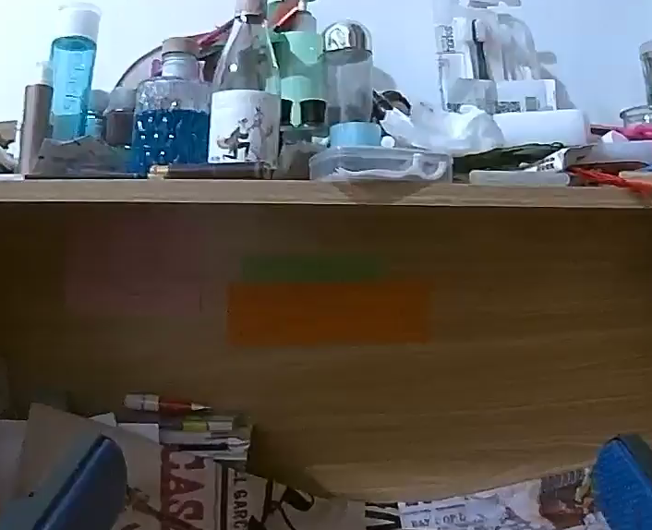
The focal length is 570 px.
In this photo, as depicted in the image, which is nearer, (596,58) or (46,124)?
(46,124)

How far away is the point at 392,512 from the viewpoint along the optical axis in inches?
22.59

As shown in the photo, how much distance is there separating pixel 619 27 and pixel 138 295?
651mm

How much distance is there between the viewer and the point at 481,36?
20.61 inches

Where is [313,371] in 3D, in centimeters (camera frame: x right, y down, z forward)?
(-1.3, 10.9, 57.7)

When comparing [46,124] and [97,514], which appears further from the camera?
[46,124]

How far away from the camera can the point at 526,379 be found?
1.948ft

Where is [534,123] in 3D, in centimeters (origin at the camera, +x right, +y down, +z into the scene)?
(15.9, -11.0, 40.7)

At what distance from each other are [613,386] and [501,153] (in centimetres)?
37.5

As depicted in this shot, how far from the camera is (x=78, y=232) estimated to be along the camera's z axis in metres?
0.553

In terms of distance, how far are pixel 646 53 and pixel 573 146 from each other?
0.263m

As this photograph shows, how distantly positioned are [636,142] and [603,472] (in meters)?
0.409

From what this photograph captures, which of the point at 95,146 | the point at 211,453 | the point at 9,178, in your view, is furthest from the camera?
the point at 211,453

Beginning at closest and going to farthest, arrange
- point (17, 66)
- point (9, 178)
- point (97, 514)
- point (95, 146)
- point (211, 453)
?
point (97, 514)
point (9, 178)
point (95, 146)
point (211, 453)
point (17, 66)

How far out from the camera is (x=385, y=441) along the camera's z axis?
0.585 meters

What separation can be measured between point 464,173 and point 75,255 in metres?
0.400

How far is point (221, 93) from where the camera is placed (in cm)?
38.3

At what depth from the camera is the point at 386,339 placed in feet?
1.908

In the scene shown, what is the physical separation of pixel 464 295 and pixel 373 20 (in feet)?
1.036

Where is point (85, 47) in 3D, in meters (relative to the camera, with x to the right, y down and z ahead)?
(-0.214, -0.191, 0.443)

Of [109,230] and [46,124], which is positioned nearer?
[46,124]

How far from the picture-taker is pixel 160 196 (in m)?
0.354

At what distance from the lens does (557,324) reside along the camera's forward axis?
0.594 m
